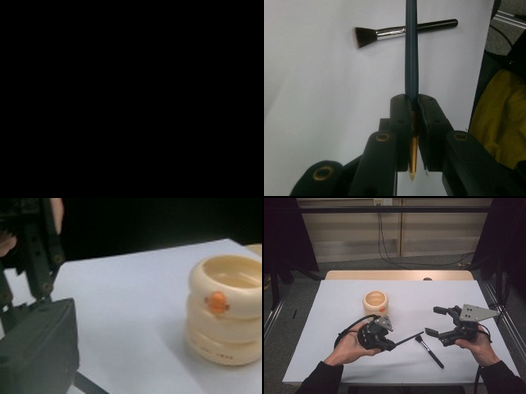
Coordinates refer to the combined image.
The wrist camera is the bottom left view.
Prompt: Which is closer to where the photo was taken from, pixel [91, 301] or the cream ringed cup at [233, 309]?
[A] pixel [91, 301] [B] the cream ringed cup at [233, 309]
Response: B

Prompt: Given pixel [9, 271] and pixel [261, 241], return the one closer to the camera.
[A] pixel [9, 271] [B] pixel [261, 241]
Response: A

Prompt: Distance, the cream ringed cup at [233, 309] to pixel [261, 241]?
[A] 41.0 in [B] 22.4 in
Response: A

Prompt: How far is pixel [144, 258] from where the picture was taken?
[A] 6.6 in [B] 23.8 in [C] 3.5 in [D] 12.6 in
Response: B

